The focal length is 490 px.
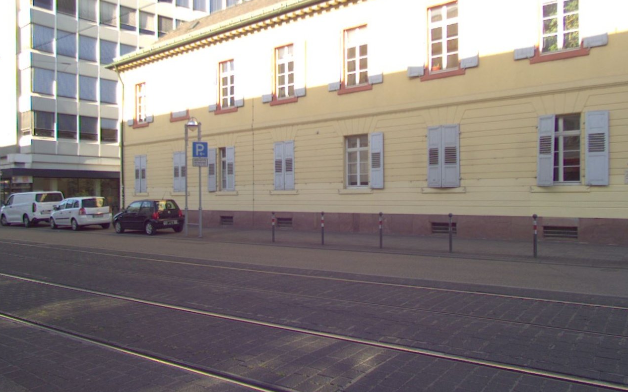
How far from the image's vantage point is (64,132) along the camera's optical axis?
38.2 meters

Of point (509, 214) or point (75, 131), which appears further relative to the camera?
point (75, 131)

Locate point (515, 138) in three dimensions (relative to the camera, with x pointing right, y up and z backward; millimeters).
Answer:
(6161, 1735, -15451)

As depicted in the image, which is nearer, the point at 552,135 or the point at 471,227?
the point at 552,135

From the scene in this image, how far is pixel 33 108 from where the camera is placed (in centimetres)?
3635

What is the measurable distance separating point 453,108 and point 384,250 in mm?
5684

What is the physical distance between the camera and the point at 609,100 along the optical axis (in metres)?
14.0

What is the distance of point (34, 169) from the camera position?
3654 cm

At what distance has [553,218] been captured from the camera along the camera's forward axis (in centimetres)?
1483

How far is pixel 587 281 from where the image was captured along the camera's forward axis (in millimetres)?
8633

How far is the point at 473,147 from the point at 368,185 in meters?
5.58

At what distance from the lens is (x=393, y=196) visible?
17891 mm

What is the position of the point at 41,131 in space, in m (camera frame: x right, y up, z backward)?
(-20.82, 4.80, -36.88)

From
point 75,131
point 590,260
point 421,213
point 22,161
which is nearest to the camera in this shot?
point 590,260

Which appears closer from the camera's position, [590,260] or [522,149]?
[590,260]

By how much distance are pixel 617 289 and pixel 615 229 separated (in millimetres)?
7008

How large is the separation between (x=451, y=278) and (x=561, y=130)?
8.26 meters

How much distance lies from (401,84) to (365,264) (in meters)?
8.74

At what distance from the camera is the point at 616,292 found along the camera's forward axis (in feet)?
25.0

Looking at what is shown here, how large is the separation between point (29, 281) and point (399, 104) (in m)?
13.0

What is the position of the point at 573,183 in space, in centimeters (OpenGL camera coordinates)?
(749, 37, -1471)

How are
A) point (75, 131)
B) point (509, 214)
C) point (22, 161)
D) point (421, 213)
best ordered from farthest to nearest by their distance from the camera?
point (75, 131), point (22, 161), point (421, 213), point (509, 214)

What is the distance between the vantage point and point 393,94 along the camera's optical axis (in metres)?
17.8
